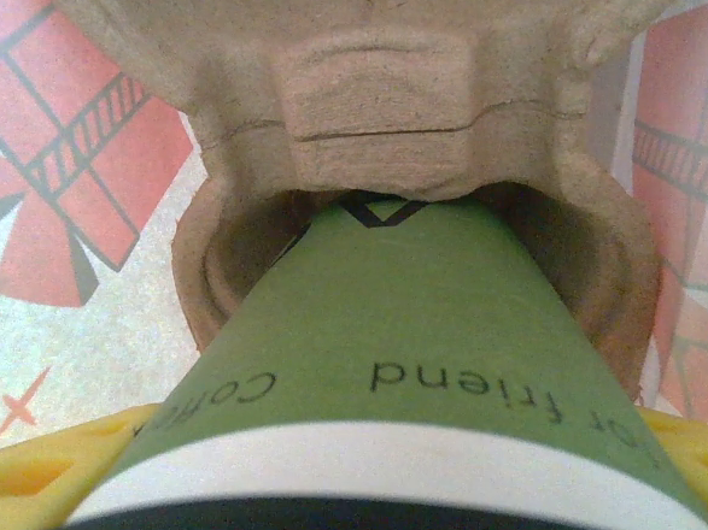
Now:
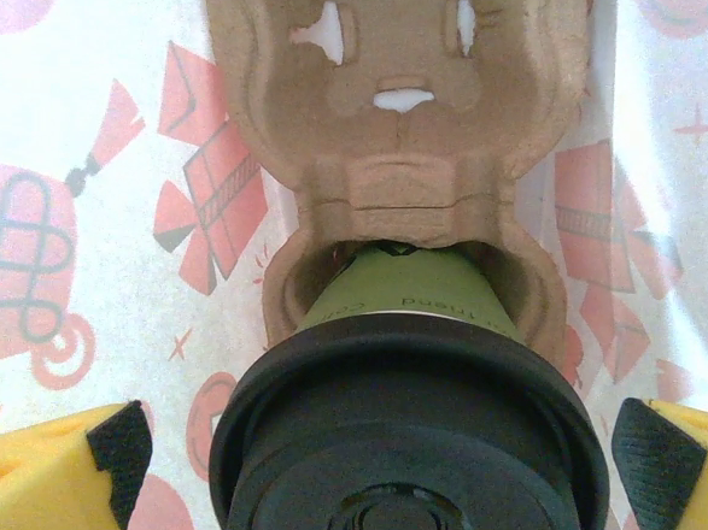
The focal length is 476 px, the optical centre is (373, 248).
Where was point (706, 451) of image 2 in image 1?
on the gripper
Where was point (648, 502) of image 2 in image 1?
on the gripper
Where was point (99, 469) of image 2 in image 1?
on the gripper
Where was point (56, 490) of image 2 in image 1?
on the gripper
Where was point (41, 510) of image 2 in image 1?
on the gripper
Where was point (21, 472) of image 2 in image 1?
on the gripper
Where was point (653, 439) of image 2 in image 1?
on the gripper
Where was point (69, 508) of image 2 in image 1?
on the gripper
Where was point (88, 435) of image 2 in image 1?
on the gripper
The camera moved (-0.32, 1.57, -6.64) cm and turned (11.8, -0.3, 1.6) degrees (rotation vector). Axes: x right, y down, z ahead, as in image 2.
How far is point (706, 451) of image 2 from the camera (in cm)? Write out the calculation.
In image 1: it moves with the camera, so can't triangulate
Estimated depth ≈ 6.9 cm
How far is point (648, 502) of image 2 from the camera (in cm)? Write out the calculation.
In image 1: it moves with the camera, so can't triangulate
Estimated depth ≈ 8.3 cm
